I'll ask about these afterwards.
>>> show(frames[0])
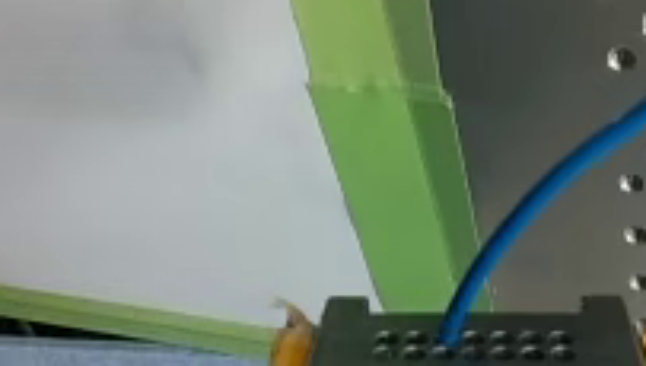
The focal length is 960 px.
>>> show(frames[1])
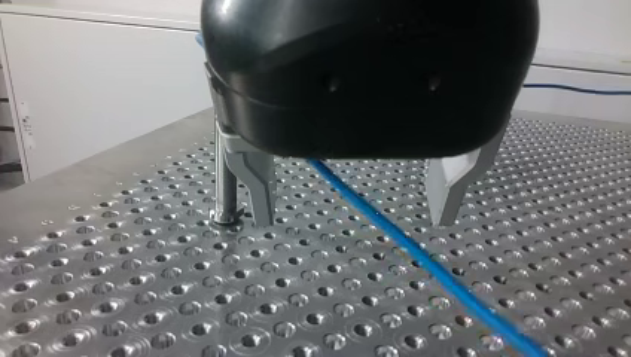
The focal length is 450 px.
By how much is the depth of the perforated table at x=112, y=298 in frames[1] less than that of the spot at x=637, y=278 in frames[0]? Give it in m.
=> 0.097 metres
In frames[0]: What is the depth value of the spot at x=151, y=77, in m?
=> 0.315 metres
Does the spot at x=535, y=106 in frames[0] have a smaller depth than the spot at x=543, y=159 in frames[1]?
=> yep
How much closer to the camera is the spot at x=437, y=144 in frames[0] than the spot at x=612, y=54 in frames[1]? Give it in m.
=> 0.911 metres
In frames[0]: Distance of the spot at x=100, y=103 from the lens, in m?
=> 0.336 metres
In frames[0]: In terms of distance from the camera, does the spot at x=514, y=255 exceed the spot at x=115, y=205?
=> nope
